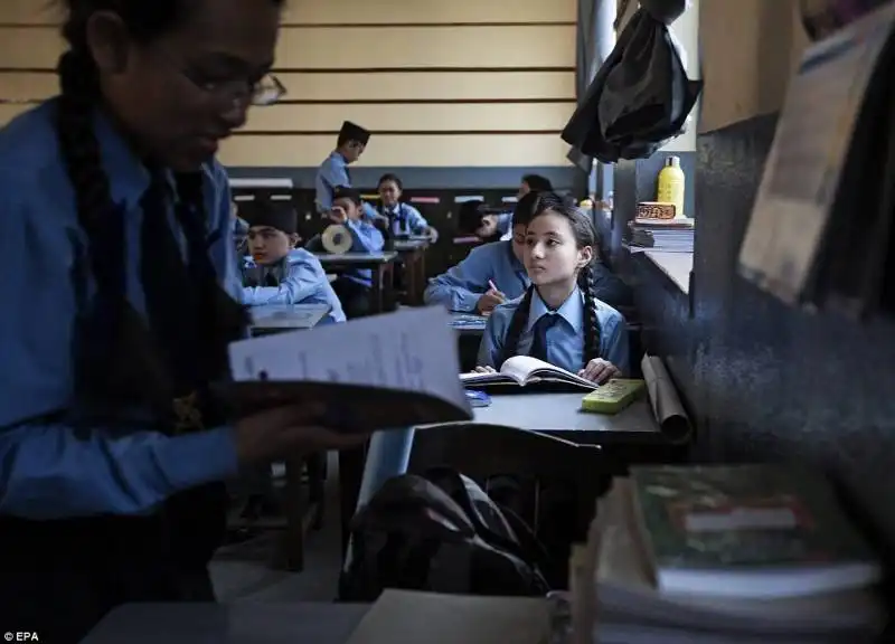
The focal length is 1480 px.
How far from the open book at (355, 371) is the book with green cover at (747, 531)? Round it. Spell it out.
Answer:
forty-two centimetres
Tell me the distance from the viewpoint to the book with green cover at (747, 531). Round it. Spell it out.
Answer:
one hundred thirty-six centimetres
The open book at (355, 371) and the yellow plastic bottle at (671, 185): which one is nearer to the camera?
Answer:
the open book
